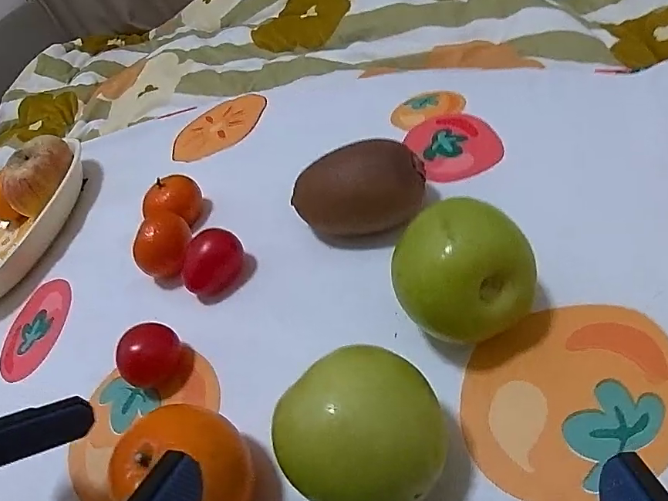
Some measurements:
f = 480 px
**Question:** In image pixels, stepping by dx = x of the red cherry tomato at (213, 259) minus x of the kiwi moves you which way, right or left?
**Answer:** left

**Question:** If the pale apple were shoved to the left across the picture, would it head toward the edge or the middle?
**Answer:** the edge

**Question:** If you flipped this picture across its vertical axis, on which side of the pale apple would the red cherry tomato at (213, 259) be: left or right?
**Answer:** left

